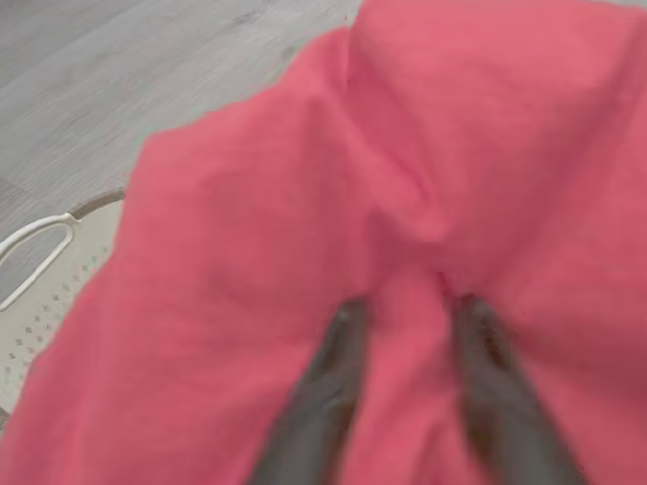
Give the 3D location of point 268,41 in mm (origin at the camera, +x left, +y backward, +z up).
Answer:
(101, -977, 385)

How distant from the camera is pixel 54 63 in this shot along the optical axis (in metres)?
1.036

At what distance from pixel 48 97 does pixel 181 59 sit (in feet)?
0.789

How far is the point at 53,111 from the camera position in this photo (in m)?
0.926

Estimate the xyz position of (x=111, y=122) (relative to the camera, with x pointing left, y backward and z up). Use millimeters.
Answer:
(345, -880, 198)

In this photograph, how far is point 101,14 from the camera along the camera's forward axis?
114.2cm

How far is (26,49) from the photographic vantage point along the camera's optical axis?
1.085 meters

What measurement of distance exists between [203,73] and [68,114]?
237 millimetres

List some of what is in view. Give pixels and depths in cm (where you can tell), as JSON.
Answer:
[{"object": "red garment", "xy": [568, 190]}, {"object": "cream perforated basket", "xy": [17, 308], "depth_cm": 49.1}]

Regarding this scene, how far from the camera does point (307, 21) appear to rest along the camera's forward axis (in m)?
1.012

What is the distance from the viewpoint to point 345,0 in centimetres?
104.4

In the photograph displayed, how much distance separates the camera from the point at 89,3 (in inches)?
46.67

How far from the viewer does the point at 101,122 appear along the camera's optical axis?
884 mm
